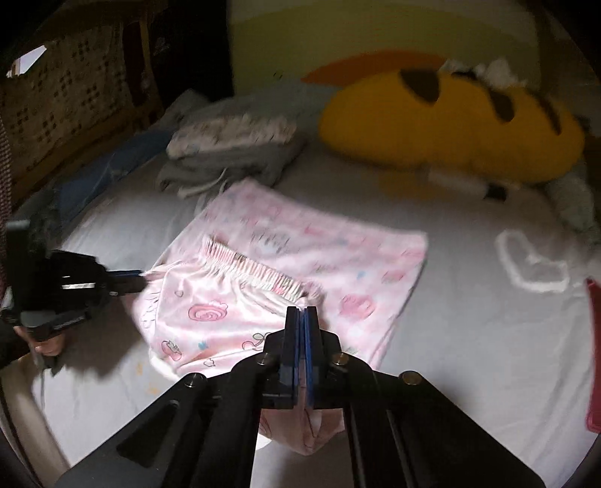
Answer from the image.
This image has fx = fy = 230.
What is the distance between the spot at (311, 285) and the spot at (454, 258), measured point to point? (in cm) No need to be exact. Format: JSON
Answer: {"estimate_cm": 16}
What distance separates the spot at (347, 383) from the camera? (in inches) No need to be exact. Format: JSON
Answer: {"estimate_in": 3}
